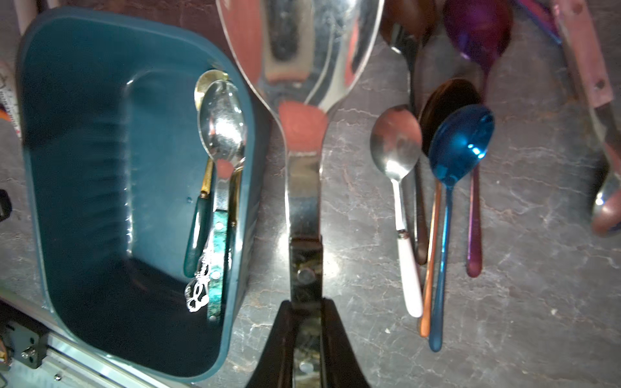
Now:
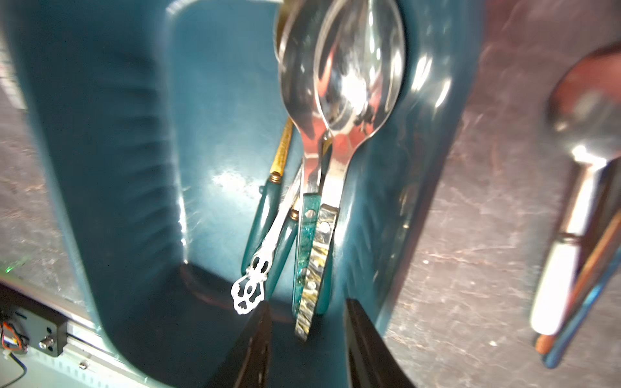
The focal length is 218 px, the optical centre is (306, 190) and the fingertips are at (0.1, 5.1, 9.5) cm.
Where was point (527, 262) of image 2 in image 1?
[391, 256]
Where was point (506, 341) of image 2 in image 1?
[396, 328]
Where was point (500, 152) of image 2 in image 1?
[349, 175]
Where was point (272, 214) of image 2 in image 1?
[204, 224]
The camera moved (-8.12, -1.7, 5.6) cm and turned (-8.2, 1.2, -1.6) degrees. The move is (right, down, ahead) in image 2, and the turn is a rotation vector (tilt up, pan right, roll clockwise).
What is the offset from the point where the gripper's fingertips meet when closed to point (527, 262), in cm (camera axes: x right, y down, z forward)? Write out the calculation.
In image 1: (391, 256)
Lens distortion: small
Corrected for the turn = (391, 256) rotated by (8.2, -1.2, 1.6) degrees = (382, 225)
Disparity in x = 382 − 527 = -145 px
Pixels from centre = 382 − 306 = 76 px
Depth = (focal length × move right − pixels from centre × move ahead) ÷ disparity = (218 × (-8.12) − 76 × 5.6) ÷ (-145) = (-1770.16 − 425.6) ÷ (-145) = -2195.76 ÷ (-145) = 15.1 cm
Right of the camera ≈ 15.4 cm
Down from the camera ≈ 4.7 cm
Offset = (right, down, depth) − fingertips = (15.4, 4.7, 15.1) − (0.1, 5.1, 9.5) = (15.3, -0.4, 5.6) cm
If I closed now, would that point be between the fingertips? no
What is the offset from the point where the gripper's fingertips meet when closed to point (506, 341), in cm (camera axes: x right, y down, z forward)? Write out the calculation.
In image 1: (396, 328)
Lens distortion: small
Corrected for the turn = (396, 328) rotated by (8.2, -1.2, 1.6) degrees = (381, 289)
Disparity in x = 381 − 506 = -125 px
Pixels from centre = 381 − 306 = 75 px
Depth = (focal length × move right − pixels from centre × move ahead) ÷ disparity = (218 × (-8.12) − 75 × 5.6) ÷ (-125) = (-1770.16 − 420) ÷ (-125) = -2190.16 ÷ (-125) = 17.5 cm
Right of the camera ≈ 16.1 cm
Down from the camera ≈ 11.3 cm
Offset = (right, down, depth) − fingertips = (16.1, 11.3, 17.5) − (0.1, 5.1, 9.5) = (16.0, 6.2, 8.0) cm
If I closed now, would that point be between the fingertips? no
